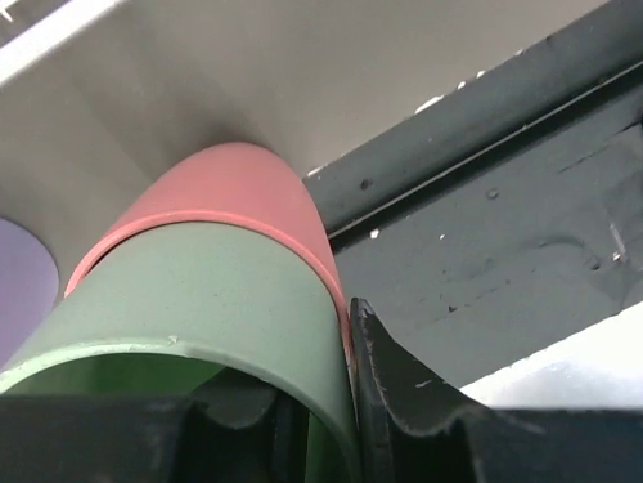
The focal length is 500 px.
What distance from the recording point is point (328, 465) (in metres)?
0.11

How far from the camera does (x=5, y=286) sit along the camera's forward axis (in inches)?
7.89

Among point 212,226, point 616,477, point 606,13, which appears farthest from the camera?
point 606,13

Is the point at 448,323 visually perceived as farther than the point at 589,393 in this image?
No

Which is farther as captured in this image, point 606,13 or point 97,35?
point 606,13

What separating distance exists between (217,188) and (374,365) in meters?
0.07

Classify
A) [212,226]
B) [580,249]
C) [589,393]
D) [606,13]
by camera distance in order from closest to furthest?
[212,226] < [606,13] < [580,249] < [589,393]

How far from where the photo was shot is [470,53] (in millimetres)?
206

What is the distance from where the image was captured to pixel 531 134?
0.23 m

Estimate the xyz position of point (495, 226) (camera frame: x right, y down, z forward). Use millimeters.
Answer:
(85, -7, 243)

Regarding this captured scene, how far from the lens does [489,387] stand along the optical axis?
29.0 cm

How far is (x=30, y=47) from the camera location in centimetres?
19.0

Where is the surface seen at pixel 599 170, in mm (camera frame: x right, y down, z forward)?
(130, -33, 231)

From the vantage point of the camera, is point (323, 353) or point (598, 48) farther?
point (598, 48)

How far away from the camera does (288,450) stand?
0.254ft

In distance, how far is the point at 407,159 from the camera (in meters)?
0.24

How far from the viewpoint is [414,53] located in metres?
0.20

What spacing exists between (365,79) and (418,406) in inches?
6.45

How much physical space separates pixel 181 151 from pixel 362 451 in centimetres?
17.5

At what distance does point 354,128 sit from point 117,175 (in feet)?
0.35

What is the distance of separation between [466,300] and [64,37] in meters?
0.21

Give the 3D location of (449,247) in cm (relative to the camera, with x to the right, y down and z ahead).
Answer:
(6.3, 0.3, 24.7)

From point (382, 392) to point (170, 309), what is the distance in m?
0.04
